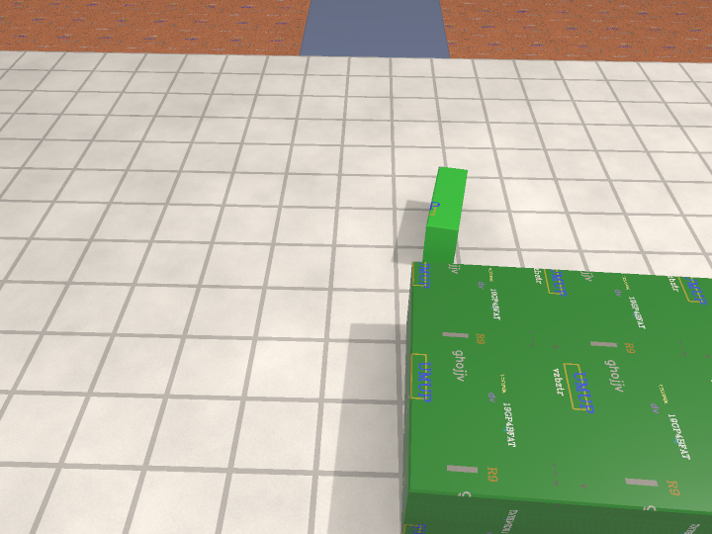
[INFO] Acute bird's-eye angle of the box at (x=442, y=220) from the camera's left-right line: 78°
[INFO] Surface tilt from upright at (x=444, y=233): 1°
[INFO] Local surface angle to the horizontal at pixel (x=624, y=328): 0°
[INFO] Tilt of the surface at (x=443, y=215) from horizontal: 0°
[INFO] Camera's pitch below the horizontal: 43°
